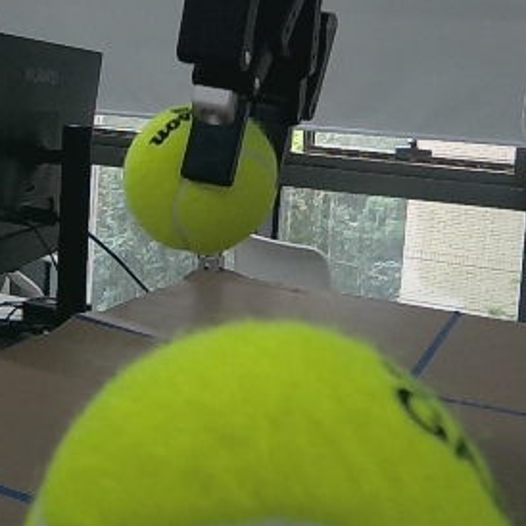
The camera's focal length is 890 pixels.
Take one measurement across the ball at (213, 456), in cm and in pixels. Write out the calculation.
Actual span ~ 6.2 cm
Edge pixels: (54, 456), (480, 456)
Span in pixels = 480 - 54 = 426 px
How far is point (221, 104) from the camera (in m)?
0.36
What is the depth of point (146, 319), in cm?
110.1
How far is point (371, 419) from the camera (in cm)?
11.6
